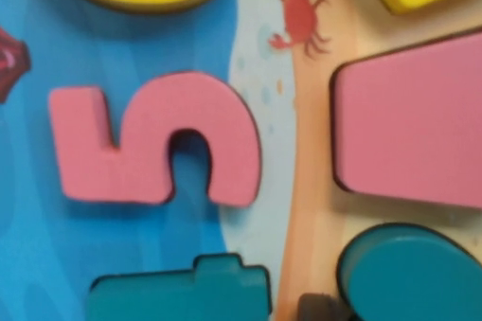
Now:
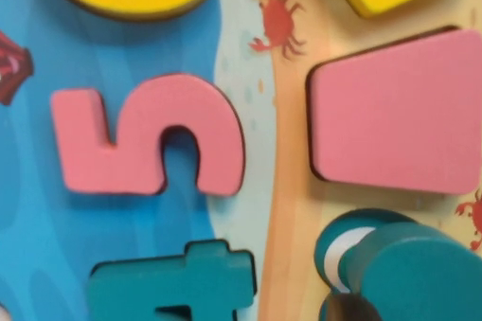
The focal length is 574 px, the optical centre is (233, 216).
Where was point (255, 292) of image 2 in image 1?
[270, 312]
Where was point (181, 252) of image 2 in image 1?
[189, 266]
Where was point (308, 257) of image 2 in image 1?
[329, 275]
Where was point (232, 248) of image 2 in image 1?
[245, 263]
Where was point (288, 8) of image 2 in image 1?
[311, 2]
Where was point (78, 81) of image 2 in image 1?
[79, 79]
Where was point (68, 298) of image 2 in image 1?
[66, 314]
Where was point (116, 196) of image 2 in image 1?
[120, 205]
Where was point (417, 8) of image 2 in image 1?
[455, 2]
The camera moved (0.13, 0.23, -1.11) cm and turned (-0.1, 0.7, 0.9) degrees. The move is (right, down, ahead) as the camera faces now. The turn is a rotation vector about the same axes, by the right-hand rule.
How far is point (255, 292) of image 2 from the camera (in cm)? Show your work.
In image 1: (270, 312)
Lens distortion: small
Without the rotation = (270, 312) rotated by (0.1, -0.7, -0.9) degrees = (264, 310)
Shift in y = 310 - 292 = 18 px
Pixels from centre = 310 - 216 = 94 px
Depth = (focal length * move down - pixels from centre * move ahead) / shift = (574 * 0.23 - 94 * (-1.11)) / 18 = (132.02 - (-104.34)) / 18 = 236.36 / 18 = 13.1 cm
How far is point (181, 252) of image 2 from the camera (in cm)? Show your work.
In image 1: (189, 266)
Lens distortion: small
Without the rotation = (189, 266) rotated by (0.1, -0.7, -0.9) degrees = (183, 266)
Shift in y = 266 - 252 = 14 px
Pixels from centre = 266 - 216 = 50 px
Depth = (focal length * move down - pixels from centre * move ahead) / shift = (574 * 0.23 - 50 * (-1.11)) / 14 = (132.02 - (-55.5)) / 14 = 187.52 / 14 = 13.4 cm
